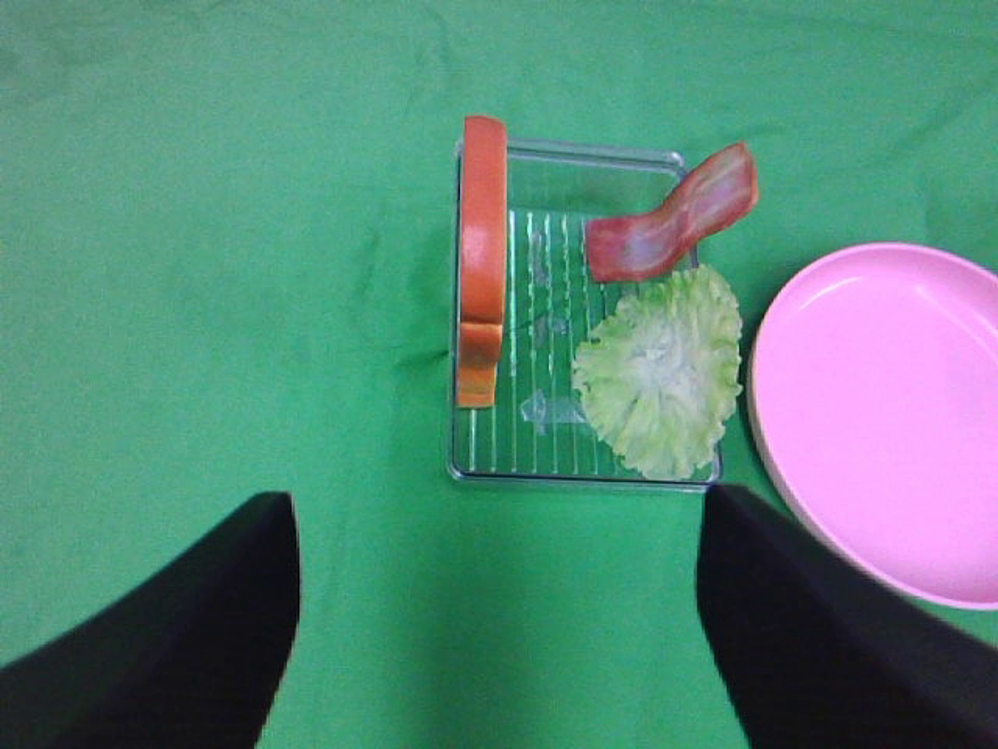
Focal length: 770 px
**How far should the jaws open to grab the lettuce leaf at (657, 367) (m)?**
0.099 meters

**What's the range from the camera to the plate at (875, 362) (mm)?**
460 millimeters

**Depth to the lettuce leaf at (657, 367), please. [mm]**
427 millimeters

